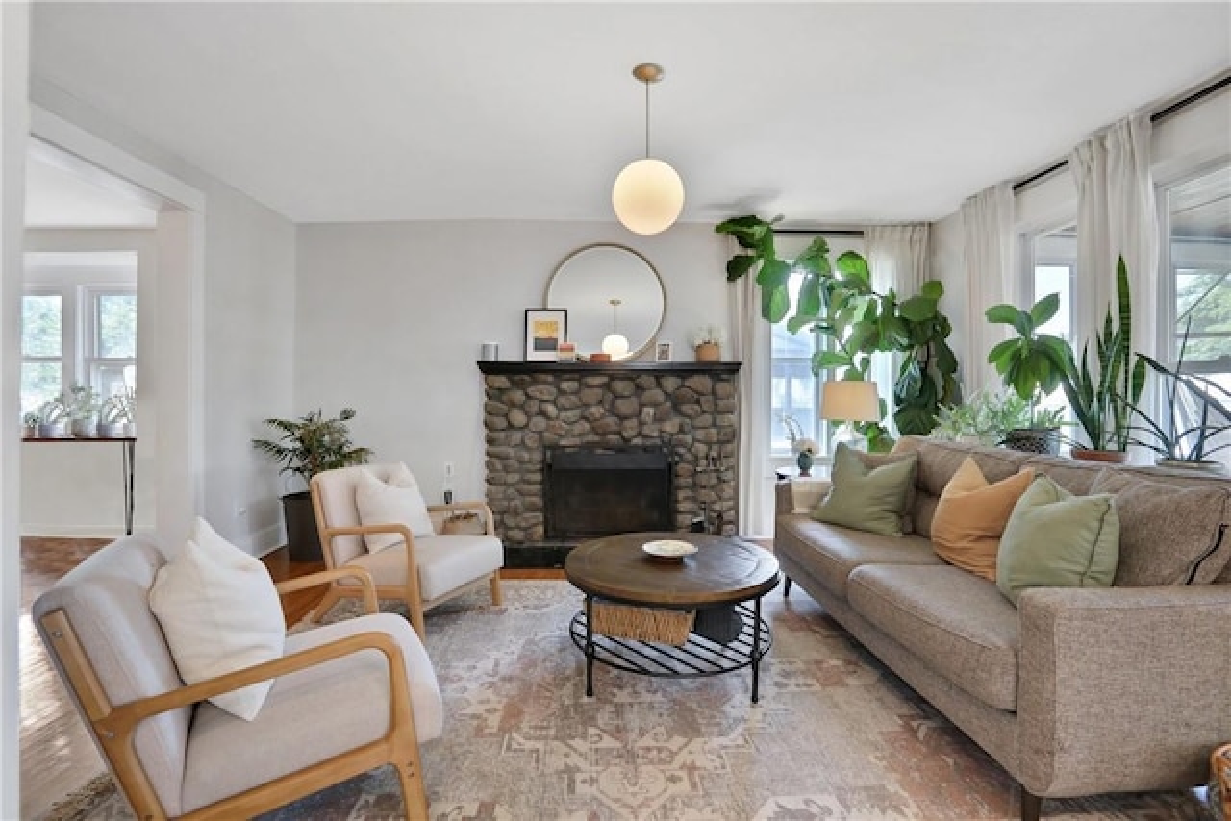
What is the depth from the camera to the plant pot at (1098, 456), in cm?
279.3
